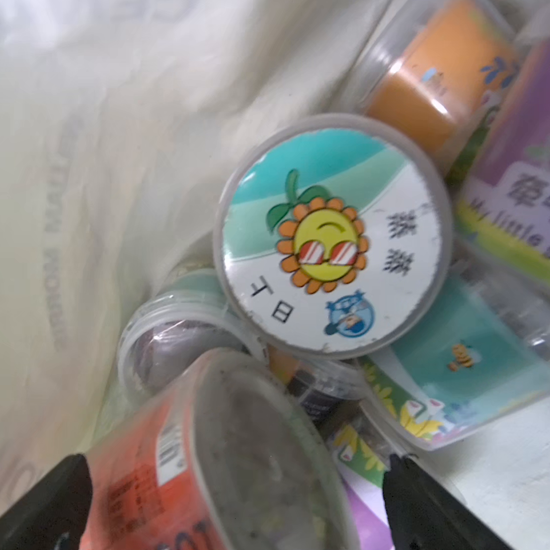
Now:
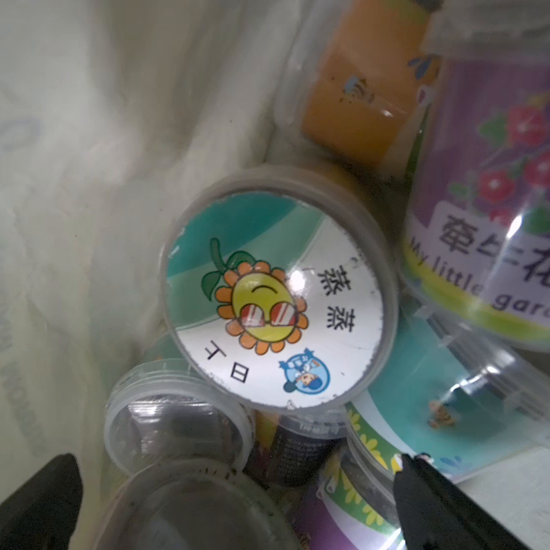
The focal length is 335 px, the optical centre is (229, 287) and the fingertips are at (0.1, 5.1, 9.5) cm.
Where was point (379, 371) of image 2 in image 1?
[420, 317]
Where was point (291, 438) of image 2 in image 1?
[306, 394]
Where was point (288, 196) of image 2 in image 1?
[379, 137]
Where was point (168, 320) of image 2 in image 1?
[218, 251]
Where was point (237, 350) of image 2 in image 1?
[286, 287]
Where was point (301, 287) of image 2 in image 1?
[369, 228]
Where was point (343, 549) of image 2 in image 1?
[357, 512]
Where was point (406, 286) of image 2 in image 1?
[459, 240]
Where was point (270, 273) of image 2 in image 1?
[341, 211]
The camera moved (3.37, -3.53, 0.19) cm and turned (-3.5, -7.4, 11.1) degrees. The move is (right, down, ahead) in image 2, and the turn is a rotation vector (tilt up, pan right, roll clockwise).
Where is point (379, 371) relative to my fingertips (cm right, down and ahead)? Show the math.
Same point in image 1: (420, 317)
Lens distortion: small
With the camera's turn undone = (420, 317) rotated by (3.5, 7.4, -11.1) degrees = (482, 253)
Parallax in y = 253 - 371 = -118 px
Pixels from centre = 253 - 287 = -34 px
Depth = (focal length × move down - pixels from centre × move ahead) / parallax = (335 × (-3.53) - (-34) × 0.19) / (-118) = (-1182.55 - (-6.46)) / (-118) = -1176.09 / (-118) = 10.0 cm
Right of the camera ≈ 4.4 cm
Down from the camera ≈ 2.3 cm
From the fingertips = (right, down, depth) - fingertips = (4.4, 2.3, 10.0) - (0.1, 5.1, 9.5) = (4.3, -2.8, 0.5) cm
Would closing now pinch that exact spot? no
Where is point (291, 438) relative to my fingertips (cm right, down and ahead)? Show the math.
Same point in image 1: (306, 394)
Lens distortion: small
With the camera's turn undone = (306, 394) rotated by (3.5, 7.4, -11.1) degrees = (369, 355)
Parallax in y = 355 - 438 = -83 px
Pixels from centre = 355 - 287 = 68 px
Depth = (focal length × move down - pixels from centre × move ahead) / parallax = (335 × (-3.53) - 68 × 0.19) / (-83) = (-1182.55 - 12.92) / (-83) = -1195.47 / (-83) = 14.4 cm
Right of the camera ≈ 2.6 cm
Down from the camera ≈ 6.0 cm
From the fingertips = (right, down, depth) - fingertips = (2.6, 6.0, 14.4) - (0.1, 5.1, 9.5) = (2.5, 0.9, 4.9) cm
Would closing now pinch that exact spot? no
